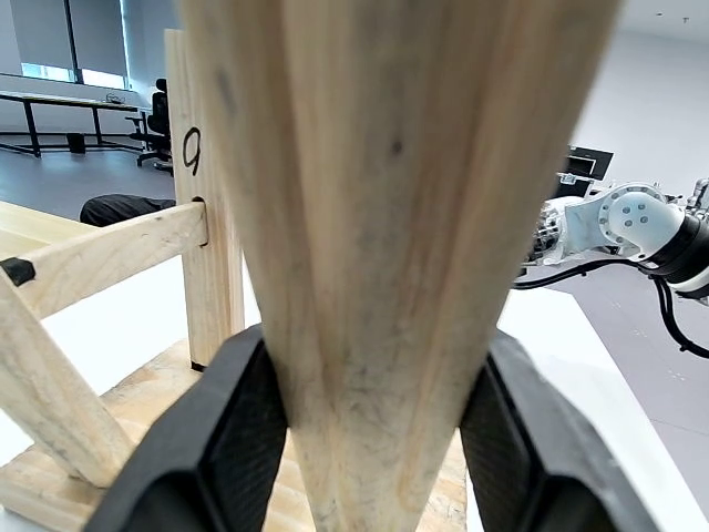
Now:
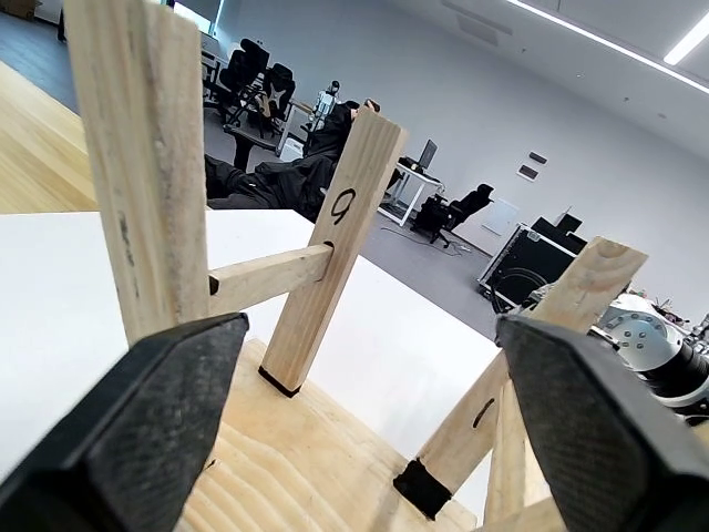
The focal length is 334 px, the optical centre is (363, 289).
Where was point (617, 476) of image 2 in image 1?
on the gripper
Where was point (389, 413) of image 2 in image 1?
hidden
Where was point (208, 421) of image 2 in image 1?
on the gripper
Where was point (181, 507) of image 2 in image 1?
on the gripper
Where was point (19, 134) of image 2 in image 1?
out of view
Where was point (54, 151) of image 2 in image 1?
out of view
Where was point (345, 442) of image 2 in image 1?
hidden
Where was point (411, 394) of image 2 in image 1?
hidden
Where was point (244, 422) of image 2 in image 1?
hidden
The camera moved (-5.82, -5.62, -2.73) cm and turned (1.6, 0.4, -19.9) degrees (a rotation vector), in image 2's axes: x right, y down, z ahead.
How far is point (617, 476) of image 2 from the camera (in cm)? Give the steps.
Match in image 1: it moves with the camera, so can't triangulate
Depth ≈ 5.1 cm
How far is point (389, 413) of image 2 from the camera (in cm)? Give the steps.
Match in image 1: hidden, so can't triangulate
Depth ≈ 34.3 cm
